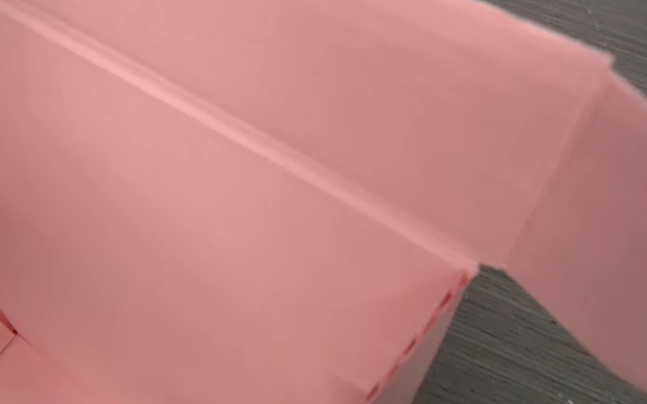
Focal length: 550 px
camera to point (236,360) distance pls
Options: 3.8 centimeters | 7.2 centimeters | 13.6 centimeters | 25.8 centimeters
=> 13.6 centimeters
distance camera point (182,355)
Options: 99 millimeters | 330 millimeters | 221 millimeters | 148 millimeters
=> 148 millimeters
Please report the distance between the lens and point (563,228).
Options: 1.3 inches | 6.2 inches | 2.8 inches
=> 2.8 inches
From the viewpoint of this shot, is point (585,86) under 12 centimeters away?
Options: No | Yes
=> Yes
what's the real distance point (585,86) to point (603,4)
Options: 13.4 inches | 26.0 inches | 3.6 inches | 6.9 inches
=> 13.4 inches
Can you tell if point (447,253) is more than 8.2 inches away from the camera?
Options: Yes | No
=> No
